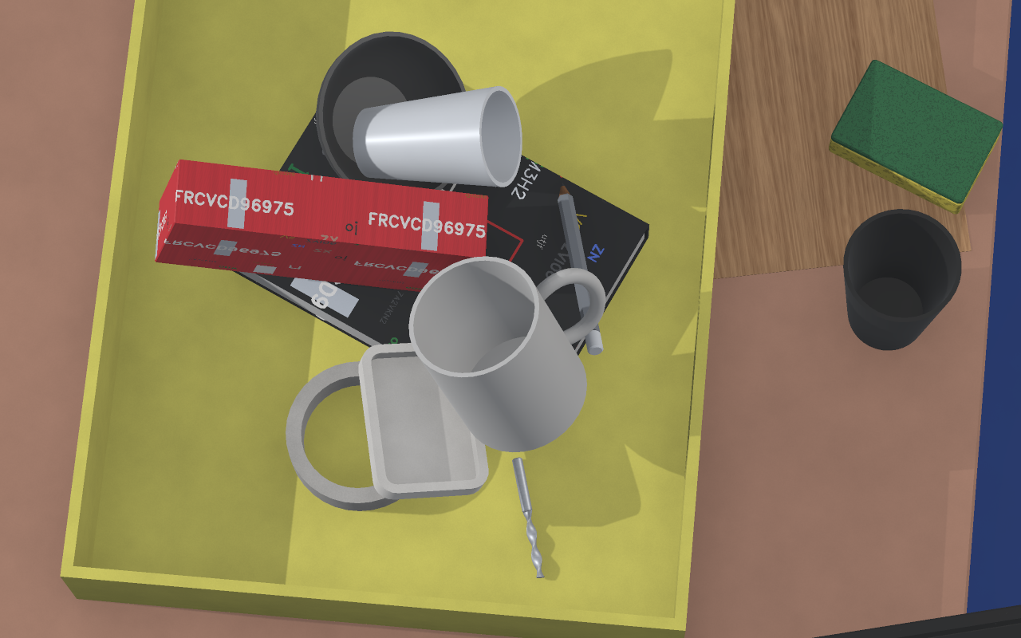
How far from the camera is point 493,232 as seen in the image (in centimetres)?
225.0

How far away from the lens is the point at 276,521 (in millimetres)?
2231

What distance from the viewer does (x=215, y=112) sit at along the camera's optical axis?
2309 mm

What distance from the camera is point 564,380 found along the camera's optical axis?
213.8cm

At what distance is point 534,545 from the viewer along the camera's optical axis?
221.7 cm

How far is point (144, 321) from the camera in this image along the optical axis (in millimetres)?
2270

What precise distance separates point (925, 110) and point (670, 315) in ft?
0.725

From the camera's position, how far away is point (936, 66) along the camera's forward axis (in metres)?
2.311

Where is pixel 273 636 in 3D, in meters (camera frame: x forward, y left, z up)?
(2.213, 0.155, -0.208)

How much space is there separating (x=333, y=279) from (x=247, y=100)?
0.170m

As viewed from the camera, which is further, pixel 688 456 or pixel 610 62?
pixel 610 62

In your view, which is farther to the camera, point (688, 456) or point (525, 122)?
point (525, 122)

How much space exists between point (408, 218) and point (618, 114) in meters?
0.220

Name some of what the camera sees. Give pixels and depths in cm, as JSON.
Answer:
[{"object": "pencil", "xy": [577, 262], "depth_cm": 221.2}, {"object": "mug", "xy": [486, 331], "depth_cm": 219.1}]

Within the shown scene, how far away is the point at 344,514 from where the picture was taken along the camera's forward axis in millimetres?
2231

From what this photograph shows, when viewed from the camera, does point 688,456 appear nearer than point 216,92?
Yes

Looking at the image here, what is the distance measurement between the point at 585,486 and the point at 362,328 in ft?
0.595

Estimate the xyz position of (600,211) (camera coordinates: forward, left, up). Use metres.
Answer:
(2.253, -0.060, 0.072)
